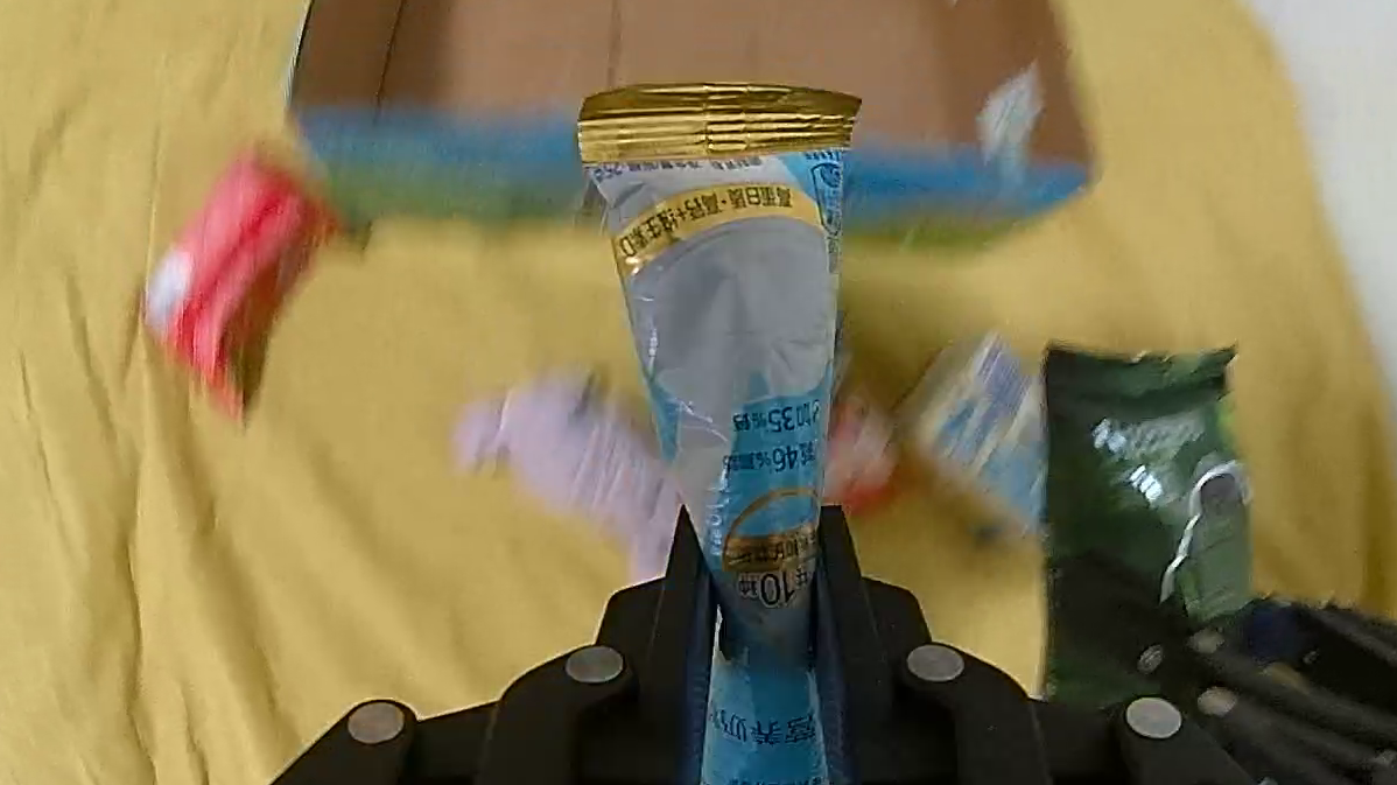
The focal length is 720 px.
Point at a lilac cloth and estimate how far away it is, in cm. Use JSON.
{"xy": [564, 456], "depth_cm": 31.7}
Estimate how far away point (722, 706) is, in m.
0.098
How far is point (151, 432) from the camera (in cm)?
25.3
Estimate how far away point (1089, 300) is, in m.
0.427
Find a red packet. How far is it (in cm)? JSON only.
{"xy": [226, 270], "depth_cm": 28.1}
